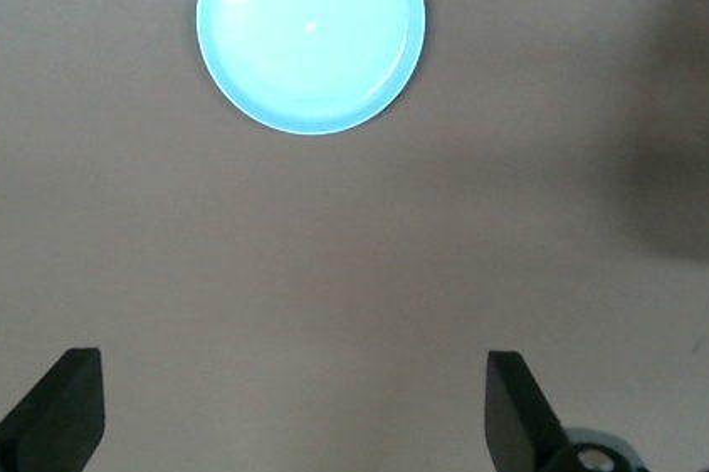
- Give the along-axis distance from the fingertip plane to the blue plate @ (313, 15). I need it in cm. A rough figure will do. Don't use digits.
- thirty-nine centimetres
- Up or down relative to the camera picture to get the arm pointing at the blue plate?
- up
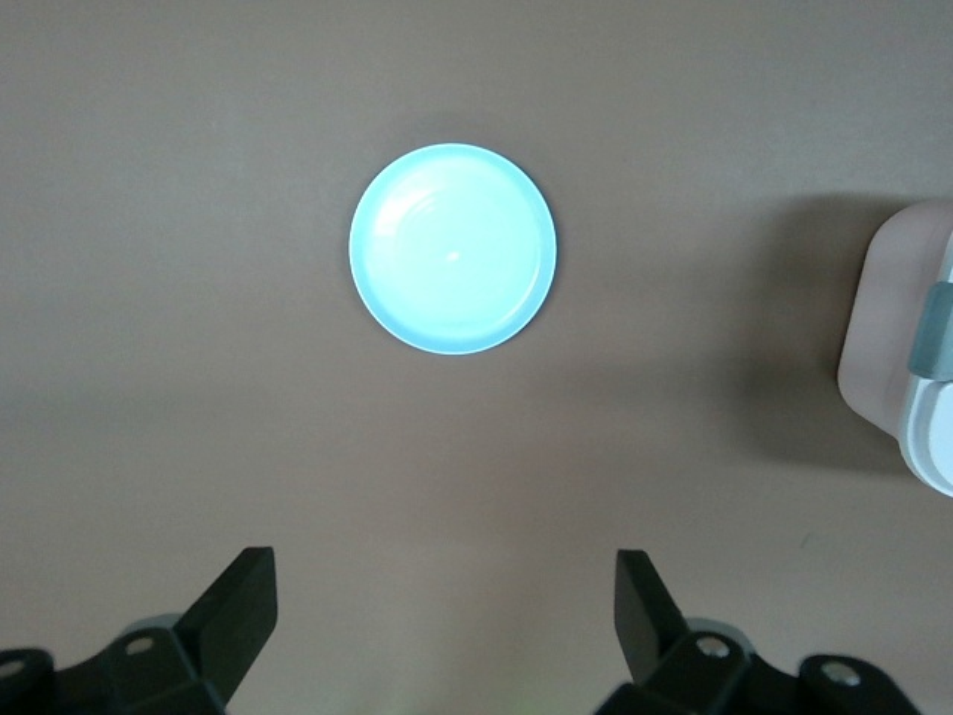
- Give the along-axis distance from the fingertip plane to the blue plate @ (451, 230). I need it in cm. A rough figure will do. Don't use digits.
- thirty-seven centimetres
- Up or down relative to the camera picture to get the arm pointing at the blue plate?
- up
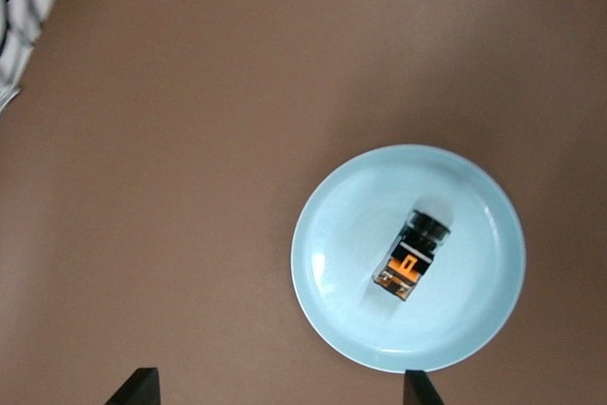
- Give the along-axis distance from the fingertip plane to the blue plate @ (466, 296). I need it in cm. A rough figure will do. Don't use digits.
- eighteen centimetres
